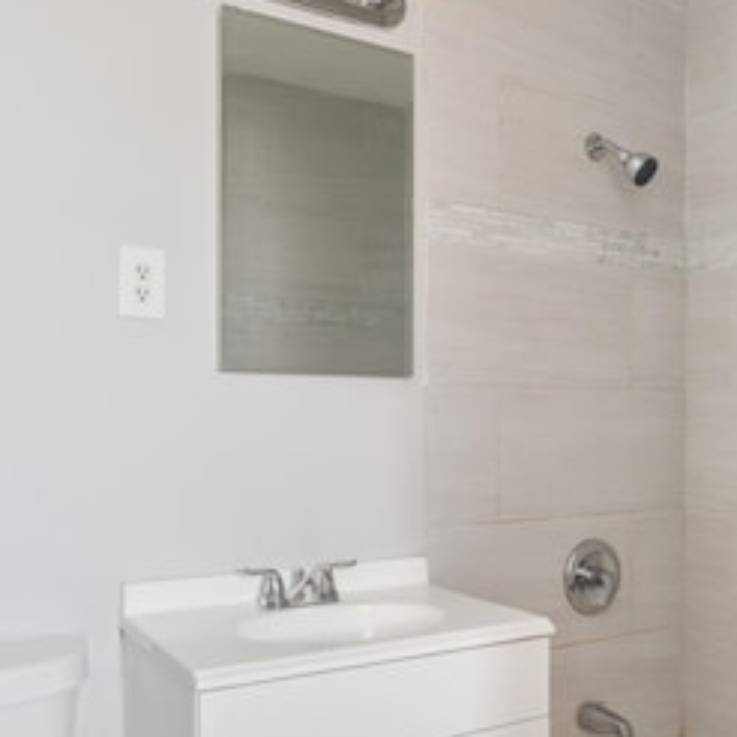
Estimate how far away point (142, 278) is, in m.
1.364
